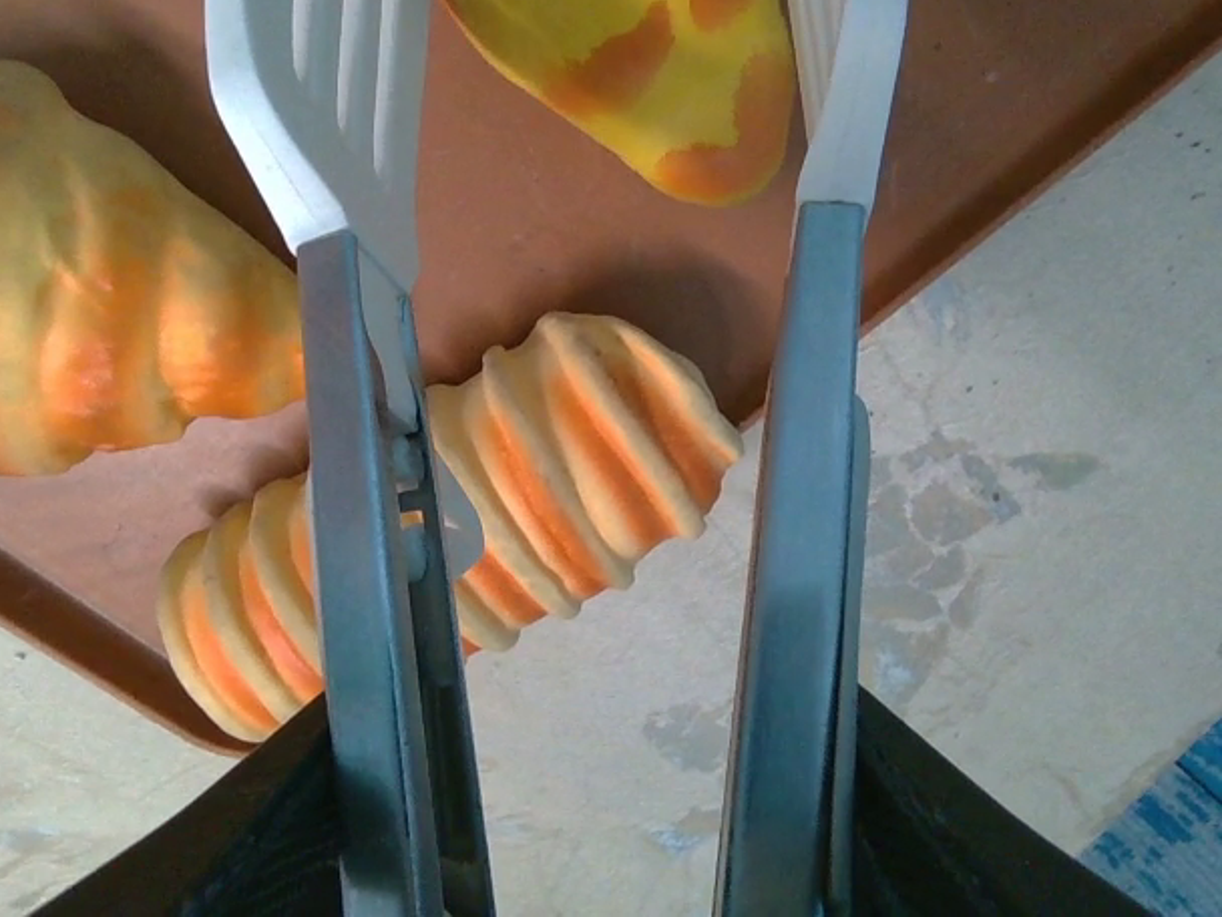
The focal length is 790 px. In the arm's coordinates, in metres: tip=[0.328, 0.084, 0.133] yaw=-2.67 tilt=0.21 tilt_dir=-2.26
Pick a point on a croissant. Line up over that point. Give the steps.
Croissant: pixel (107, 312)
Going straight down, the gripper lands at: (519, 435)
Error right in the picture ≈ -0.075 m
Error up in the picture ≈ 0.033 m
Picture right, in the arm's axes = (cos(yaw), sin(yaw)) = (cos(-2.67), sin(-2.67)) = (-0.891, -0.454)
Picture up, in the arm's axes = (-sin(yaw), cos(yaw)) = (0.454, -0.891)
Move = error right * picture right + error up * picture up = -0.075 * (-0.891, -0.454) + 0.033 * (0.454, -0.891) = (0.082, 0.005) m
Goal = tip + move = (0.328, 0.084) + (0.082, 0.005) = (0.410, 0.089) m
Distance to move = sqrt(0.082^2 + 0.005^2) = 0.082 m
Lined up before the move (within 0.02 m)? 0.082 >= 0.02, so no
